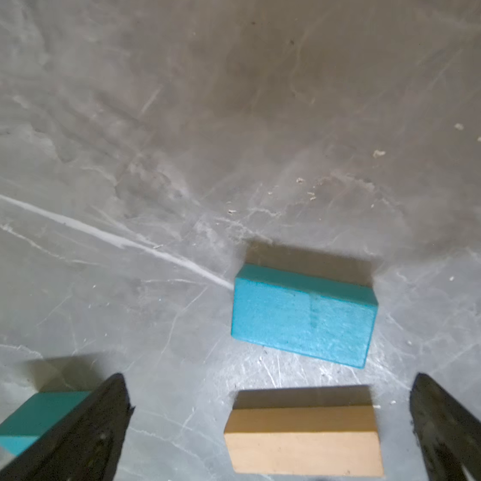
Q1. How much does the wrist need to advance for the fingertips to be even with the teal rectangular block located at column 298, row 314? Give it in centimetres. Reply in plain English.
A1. Estimated 3.2 cm.

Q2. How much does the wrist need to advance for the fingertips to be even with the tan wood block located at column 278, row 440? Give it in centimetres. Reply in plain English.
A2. Estimated 2.0 cm.

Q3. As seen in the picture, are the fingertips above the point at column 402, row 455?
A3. Yes.

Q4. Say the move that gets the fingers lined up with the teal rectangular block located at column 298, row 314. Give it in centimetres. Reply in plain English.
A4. Move 1.7 cm right and 0.0 cm up.

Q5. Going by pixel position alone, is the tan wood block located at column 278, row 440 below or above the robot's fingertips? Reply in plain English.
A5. In the picture, the tan wood block located at column 278, row 440 is below the robot's fingertips.

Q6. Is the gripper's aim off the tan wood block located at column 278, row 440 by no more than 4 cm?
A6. no

